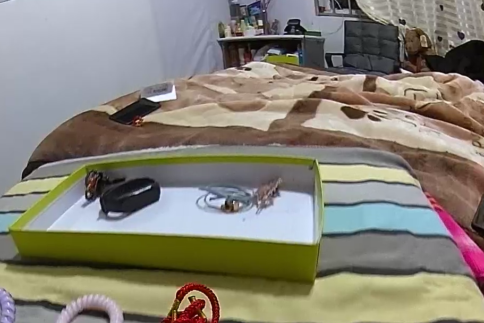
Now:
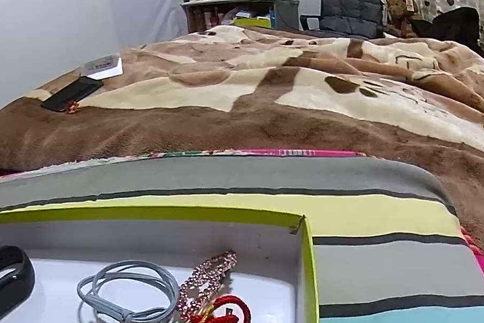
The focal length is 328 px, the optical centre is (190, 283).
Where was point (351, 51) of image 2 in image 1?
[367, 85]
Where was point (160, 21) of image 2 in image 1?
[199, 54]
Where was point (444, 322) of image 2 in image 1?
[396, 211]
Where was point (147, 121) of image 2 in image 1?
[205, 133]
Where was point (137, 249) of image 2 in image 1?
[226, 180]
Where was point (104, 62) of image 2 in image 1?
[160, 88]
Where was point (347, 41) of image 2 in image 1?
[363, 77]
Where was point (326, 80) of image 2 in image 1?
[342, 109]
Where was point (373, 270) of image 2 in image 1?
[355, 192]
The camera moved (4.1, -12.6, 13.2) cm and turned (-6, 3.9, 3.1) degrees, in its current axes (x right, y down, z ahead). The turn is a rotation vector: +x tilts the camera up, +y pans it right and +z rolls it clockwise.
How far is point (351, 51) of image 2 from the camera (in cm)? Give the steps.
In image 1: (367, 85)
Lens distortion: too large to triangulate
Estimated depth ~ 75.5 cm
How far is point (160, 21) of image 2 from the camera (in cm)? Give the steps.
In image 1: (199, 54)
Lens distortion: too large to triangulate
Estimated depth ~ 168.9 cm
